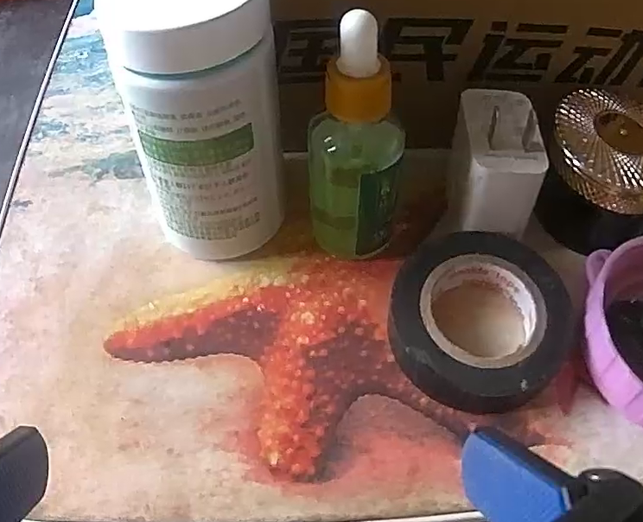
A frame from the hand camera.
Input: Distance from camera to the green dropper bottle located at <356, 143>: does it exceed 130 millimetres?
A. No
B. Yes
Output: B. Yes
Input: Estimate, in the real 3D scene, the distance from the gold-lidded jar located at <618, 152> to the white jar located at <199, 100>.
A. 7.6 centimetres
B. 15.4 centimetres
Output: B. 15.4 centimetres
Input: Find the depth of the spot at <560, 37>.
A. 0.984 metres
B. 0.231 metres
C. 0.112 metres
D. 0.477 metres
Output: B. 0.231 metres
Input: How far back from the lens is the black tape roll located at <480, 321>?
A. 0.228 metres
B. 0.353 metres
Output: A. 0.228 metres
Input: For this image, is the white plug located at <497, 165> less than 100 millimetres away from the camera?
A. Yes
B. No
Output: B. No
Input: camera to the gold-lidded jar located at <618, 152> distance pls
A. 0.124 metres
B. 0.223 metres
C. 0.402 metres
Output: B. 0.223 metres
